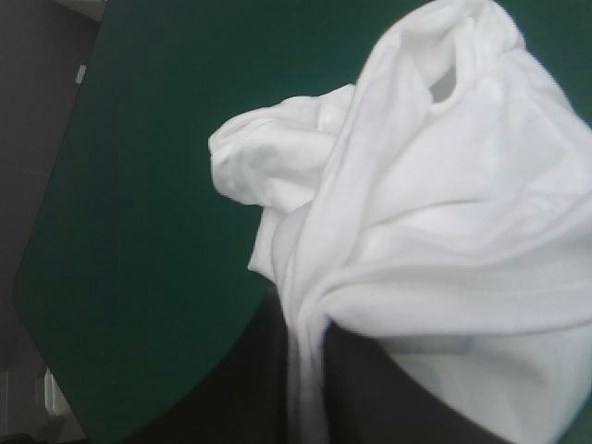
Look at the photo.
1. depth from camera for the point at (37, 304)
23.8 inches
2. Would the point at (173, 354) be more than 10 inches from the camera in this shot? True or false?
true
3. How far away does the point at (257, 364) sit from the point where this was shot?
3.2 inches
4. Work out how far the point at (173, 413) is from the camera's viewpoint.
2.7 inches
5. How far is the point at (350, 421) from where the picture was taken?
2.6 inches
6. Estimate the distance from the camera to the point at (348, 355).
3.3 inches
